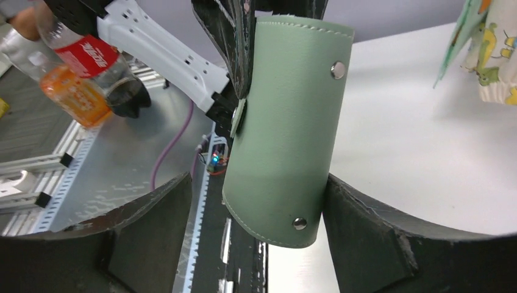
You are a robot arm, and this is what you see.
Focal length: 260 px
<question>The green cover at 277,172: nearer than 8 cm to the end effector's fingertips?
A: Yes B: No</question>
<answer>A</answer>
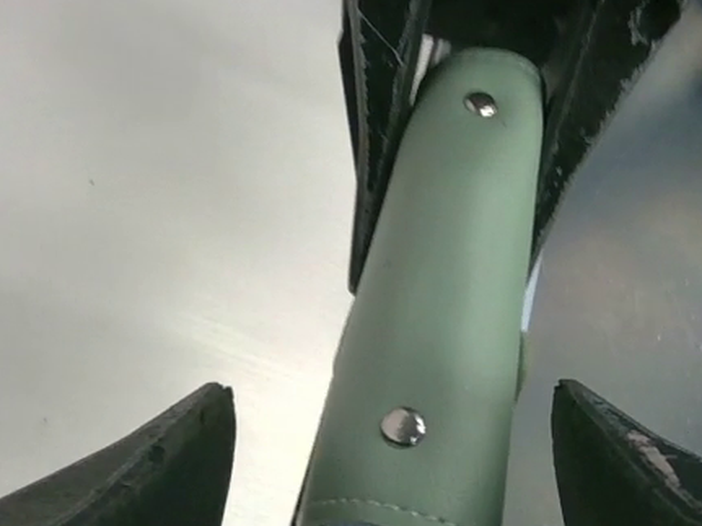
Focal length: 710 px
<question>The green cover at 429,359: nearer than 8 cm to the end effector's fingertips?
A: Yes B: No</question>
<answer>A</answer>
